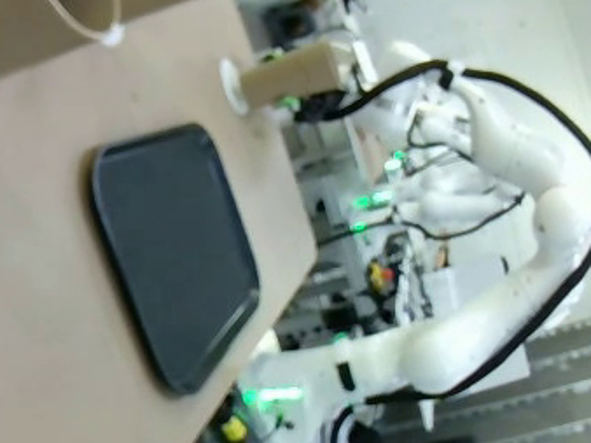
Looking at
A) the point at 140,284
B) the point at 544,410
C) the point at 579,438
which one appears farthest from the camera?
the point at 544,410

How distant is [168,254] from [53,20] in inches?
15.71

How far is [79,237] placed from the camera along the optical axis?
20.78 inches

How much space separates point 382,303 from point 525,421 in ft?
9.27

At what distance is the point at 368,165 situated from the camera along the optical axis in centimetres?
241.5

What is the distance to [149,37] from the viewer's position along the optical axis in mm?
780

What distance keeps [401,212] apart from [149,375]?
80.84 inches

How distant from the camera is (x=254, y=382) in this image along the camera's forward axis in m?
1.16

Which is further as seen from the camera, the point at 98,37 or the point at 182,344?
the point at 182,344

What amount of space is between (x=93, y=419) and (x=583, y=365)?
5427 millimetres

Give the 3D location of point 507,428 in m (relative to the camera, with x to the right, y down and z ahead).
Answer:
(1.702, 1.581, 4.643)

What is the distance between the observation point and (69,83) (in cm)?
57.2

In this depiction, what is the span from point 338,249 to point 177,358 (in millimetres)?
2022

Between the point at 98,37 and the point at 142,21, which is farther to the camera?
the point at 142,21

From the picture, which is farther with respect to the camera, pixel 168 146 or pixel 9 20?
pixel 168 146

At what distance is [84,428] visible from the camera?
1.516 feet

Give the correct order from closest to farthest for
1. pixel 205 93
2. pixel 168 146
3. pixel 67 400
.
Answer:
pixel 67 400, pixel 168 146, pixel 205 93

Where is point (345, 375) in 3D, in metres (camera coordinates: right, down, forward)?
(0.092, 0.275, 1.119)

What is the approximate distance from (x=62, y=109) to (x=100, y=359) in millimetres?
230

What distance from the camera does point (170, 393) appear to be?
0.61 metres

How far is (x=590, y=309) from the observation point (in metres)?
5.29

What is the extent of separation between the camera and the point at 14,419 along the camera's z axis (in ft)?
1.29

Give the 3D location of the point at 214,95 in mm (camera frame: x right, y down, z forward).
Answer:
(-121, -192, 950)
